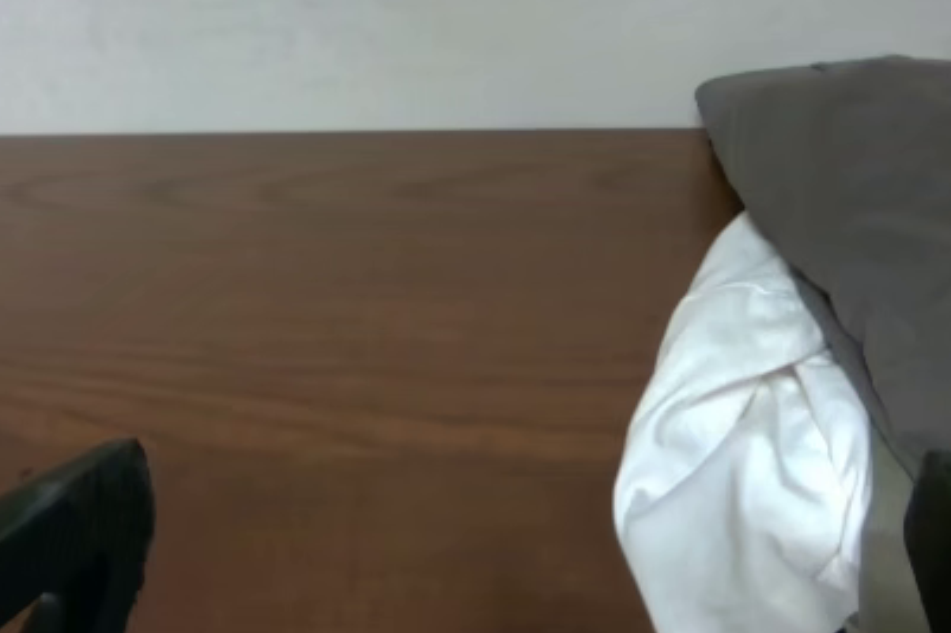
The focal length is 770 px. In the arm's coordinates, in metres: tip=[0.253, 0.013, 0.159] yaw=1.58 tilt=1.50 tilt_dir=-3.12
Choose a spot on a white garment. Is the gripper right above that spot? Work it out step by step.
White garment: at (750, 444)
Spot straight below the gripper: below the image
Offset right in the image ≈ 0.069 m
Offset up in the image ≈ 0.155 m
Image right, in the arm's axes = (cos(yaw), sin(yaw)) = (cos(1.58), sin(1.58)) = (-0.009, 1.000)
Image up, in the arm's axes = (-sin(yaw), cos(yaw)) = (-1.000, -0.009)
Move = offset right × image right + offset up × image up = 0.069 × (-0.009, 1.000) + 0.155 × (-1.000, -0.009) = (-0.156, 0.068) m
Target = tip + move = (0.253, 0.013) + (-0.156, 0.068) = (0.097, 0.081) m
Distance to move = √((-0.156)² + 0.068²) = 0.170 m
Lined up (within 0.02 m)? 0.170 ≥ 0.02, so no
